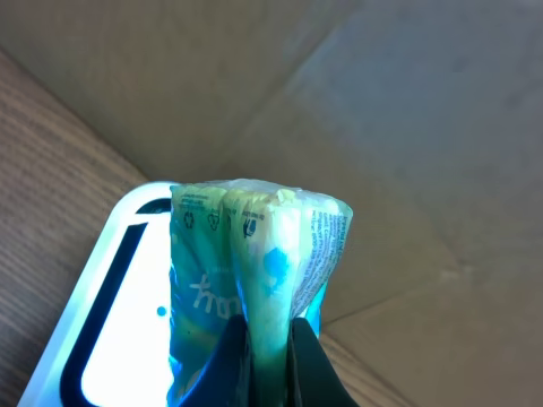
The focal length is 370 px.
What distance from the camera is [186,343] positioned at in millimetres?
109

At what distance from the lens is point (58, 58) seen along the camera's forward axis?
24.0cm

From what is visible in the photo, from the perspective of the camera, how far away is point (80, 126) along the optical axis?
0.25 metres

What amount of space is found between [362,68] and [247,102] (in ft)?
0.22

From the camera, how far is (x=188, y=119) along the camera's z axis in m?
0.23

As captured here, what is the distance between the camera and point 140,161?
10.25 inches

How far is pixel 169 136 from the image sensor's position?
0.790 feet

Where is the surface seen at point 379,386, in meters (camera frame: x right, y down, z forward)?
(0.085, 0.143, 0.285)

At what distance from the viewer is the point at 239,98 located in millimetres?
205

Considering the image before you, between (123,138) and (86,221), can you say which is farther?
(123,138)

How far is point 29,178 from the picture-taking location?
214mm

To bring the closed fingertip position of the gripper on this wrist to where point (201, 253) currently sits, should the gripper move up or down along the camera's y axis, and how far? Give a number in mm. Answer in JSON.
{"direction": "up", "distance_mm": 20}

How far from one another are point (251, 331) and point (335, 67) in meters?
0.14

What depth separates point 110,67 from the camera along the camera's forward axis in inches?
8.99

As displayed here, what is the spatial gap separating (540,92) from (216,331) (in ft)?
0.51

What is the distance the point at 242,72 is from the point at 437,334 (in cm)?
20.8

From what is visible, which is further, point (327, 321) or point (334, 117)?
point (327, 321)

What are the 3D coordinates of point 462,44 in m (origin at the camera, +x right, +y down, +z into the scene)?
(0.079, -0.066, 0.148)

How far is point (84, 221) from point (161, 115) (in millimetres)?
79

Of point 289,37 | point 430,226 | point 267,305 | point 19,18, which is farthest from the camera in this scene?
point 19,18

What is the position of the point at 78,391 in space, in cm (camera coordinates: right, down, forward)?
(-6.3, 6.2, 12.1)

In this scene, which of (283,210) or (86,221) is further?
(86,221)

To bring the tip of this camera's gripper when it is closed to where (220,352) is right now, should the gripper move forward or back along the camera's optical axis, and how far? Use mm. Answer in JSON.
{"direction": "back", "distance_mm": 22}

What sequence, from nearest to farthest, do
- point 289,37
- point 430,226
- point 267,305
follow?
point 267,305
point 289,37
point 430,226

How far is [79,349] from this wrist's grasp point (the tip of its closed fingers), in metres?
0.07

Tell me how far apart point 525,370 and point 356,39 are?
23.1cm

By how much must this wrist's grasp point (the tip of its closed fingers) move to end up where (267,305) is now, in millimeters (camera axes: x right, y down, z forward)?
(-3, -12, -14)
